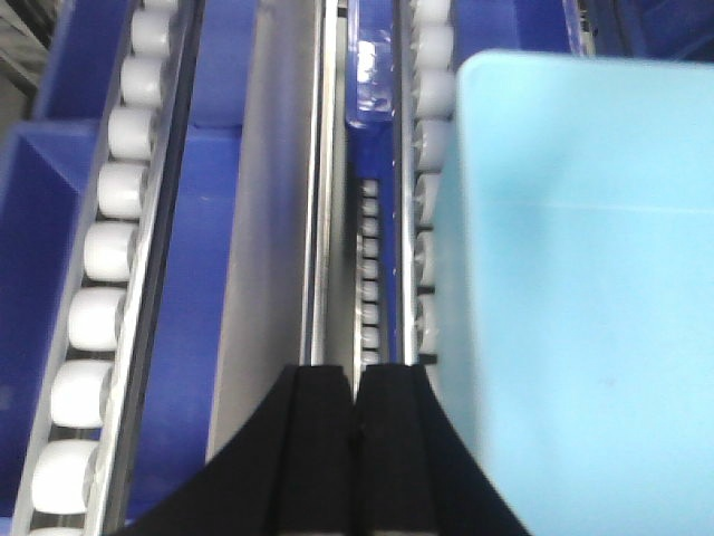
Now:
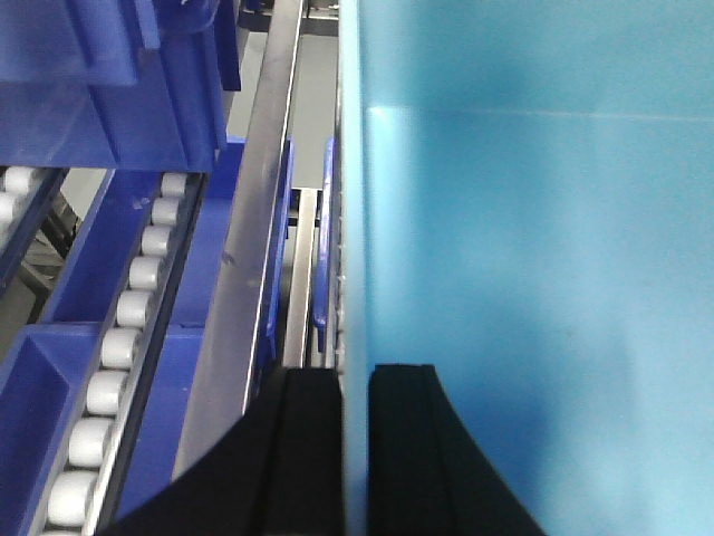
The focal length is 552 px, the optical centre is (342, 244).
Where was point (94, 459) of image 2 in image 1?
[116, 272]
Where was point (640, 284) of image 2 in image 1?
out of view
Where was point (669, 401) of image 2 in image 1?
out of view
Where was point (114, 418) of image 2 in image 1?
[135, 221]
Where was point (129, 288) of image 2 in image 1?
[131, 54]
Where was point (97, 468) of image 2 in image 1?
[122, 282]
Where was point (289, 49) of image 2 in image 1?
out of view
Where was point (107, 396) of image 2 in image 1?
[122, 194]
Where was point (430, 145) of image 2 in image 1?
out of view
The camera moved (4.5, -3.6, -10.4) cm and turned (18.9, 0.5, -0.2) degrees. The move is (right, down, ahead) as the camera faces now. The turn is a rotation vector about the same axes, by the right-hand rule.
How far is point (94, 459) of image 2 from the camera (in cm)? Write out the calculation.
Match in image 1: (116, 272)
Lens distortion: small
Without the rotation = (116, 272) rotated by (-18.9, -0.5, 0.2) degrees = (93, 464)
Disparity in y = 464 - 459 = 5 px, too small to triangulate
Estimated depth ~ 36.2 cm
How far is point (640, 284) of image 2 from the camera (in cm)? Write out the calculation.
Match in image 1: out of view, so can't triangulate
Estimated depth ~ 20.8 cm
